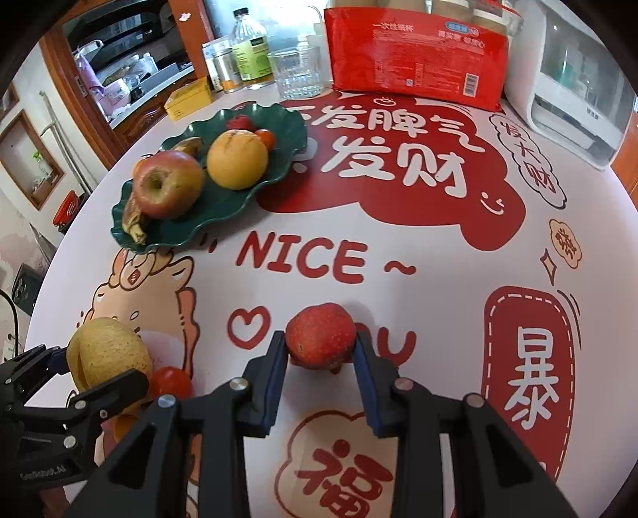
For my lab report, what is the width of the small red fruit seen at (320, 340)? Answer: ~33 mm
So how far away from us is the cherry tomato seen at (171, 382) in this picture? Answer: ~115 mm
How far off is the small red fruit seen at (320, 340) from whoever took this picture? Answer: ~105 mm
